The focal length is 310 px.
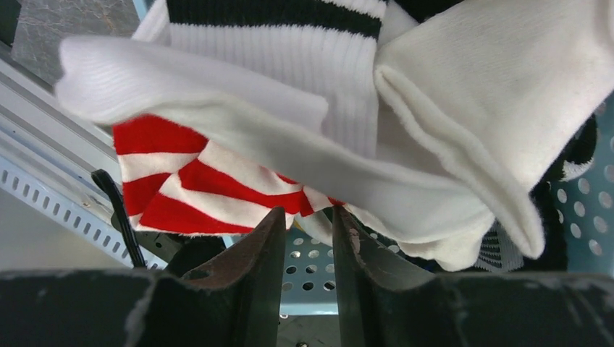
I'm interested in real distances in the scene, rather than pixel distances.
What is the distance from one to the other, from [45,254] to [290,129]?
15.14 inches

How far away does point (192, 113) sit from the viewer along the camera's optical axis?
0.306 feet

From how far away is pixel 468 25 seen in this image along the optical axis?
106 millimetres

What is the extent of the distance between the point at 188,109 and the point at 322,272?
0.531 ft

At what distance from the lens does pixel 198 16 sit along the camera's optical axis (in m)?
0.108

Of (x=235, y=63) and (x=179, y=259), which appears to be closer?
(x=235, y=63)

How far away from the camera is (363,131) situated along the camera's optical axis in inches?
4.46

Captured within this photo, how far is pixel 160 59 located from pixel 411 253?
0.141 meters

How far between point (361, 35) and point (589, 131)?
0.381 ft

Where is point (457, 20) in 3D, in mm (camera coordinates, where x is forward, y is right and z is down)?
(107, 50, -53)

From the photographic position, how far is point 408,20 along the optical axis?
0.386 ft

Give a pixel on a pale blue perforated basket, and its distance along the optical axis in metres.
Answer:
(594, 210), 0.162 metres

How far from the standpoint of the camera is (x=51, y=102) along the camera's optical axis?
257 millimetres

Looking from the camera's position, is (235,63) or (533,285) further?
(235,63)

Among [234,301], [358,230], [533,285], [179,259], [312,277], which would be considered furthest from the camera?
[179,259]

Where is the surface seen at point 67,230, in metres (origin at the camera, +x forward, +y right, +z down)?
(0.317, -0.250, 0.057)

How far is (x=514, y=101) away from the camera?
111 mm

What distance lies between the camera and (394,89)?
0.113m

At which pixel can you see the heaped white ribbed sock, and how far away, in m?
[405,195], 0.121 m
